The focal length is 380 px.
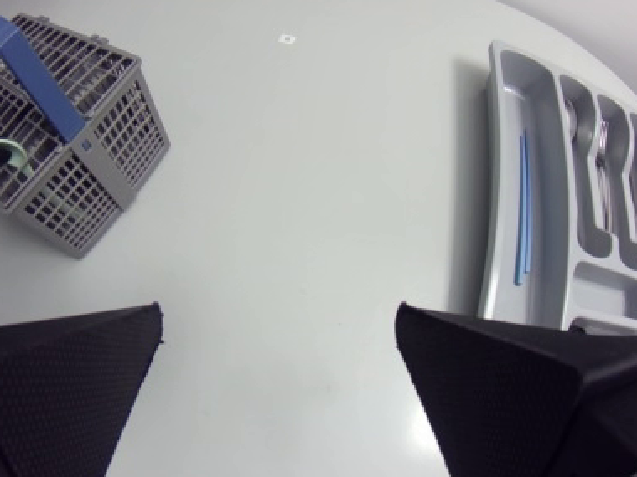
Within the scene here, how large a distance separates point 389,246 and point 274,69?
230 mm

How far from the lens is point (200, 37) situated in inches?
15.76

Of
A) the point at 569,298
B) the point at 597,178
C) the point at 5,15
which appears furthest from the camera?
the point at 5,15

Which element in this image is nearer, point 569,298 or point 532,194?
point 569,298

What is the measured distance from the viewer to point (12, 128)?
0.207 m

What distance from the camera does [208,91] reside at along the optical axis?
371 millimetres

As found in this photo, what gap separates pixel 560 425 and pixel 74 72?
328 millimetres

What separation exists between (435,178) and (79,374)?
0.348 metres

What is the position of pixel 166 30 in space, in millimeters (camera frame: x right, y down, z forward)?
(-188, -263, 403)

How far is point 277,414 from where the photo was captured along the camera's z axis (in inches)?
10.75

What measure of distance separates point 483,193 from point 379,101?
14.5 centimetres

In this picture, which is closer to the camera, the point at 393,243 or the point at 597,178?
the point at 393,243

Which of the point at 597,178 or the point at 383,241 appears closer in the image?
the point at 383,241

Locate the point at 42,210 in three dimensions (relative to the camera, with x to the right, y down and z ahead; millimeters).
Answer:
(-196, -18, 220)

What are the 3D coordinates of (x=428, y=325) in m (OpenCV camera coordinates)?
(0.027, 0.021, 0.089)

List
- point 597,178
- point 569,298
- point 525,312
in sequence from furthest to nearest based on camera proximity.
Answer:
point 597,178 > point 525,312 > point 569,298

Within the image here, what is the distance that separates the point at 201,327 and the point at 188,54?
0.310m

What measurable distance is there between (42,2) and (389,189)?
2.104ft

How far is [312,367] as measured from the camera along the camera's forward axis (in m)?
0.288

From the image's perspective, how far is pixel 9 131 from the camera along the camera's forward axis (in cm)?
20.6

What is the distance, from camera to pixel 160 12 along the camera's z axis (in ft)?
1.366

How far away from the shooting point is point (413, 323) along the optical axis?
0.096 metres

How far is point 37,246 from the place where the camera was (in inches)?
11.66
